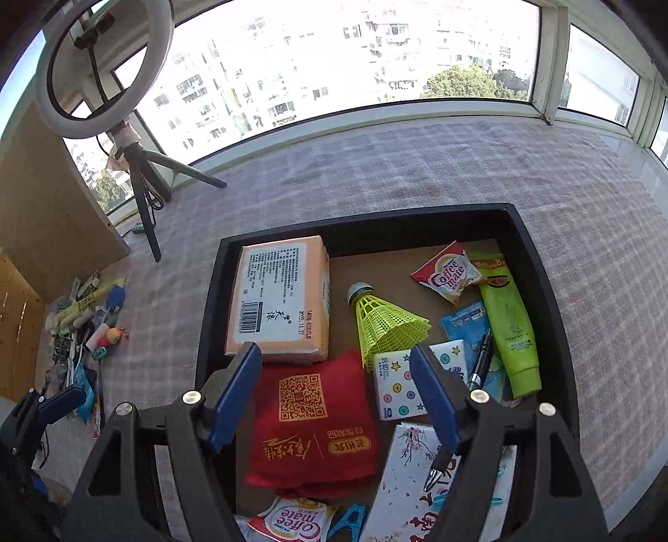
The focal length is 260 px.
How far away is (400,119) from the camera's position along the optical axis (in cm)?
40.2

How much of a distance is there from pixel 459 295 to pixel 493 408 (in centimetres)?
17.3

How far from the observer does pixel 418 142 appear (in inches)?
14.37

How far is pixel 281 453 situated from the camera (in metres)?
0.151

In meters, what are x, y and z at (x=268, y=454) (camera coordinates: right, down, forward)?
(-0.049, 0.131, 0.152)

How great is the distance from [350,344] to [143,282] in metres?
0.346

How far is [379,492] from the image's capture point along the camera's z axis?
13.3 cm

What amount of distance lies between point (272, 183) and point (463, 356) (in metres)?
0.348

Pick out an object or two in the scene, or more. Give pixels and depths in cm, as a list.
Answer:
- pink checked cloth (417, 166): 33.3 cm

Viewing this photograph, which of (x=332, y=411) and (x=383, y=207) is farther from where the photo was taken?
(x=383, y=207)

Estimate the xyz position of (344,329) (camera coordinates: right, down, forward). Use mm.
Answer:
(9, 48, 238)

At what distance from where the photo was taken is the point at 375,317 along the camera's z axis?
0.198 metres

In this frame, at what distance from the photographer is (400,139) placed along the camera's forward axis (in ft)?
1.232

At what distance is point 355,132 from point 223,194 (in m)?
0.254

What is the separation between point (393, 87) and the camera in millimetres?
378

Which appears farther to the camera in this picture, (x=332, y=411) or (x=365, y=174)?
(x=365, y=174)

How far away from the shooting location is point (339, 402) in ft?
0.548

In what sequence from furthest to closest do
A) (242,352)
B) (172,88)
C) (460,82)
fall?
(460,82) → (172,88) → (242,352)
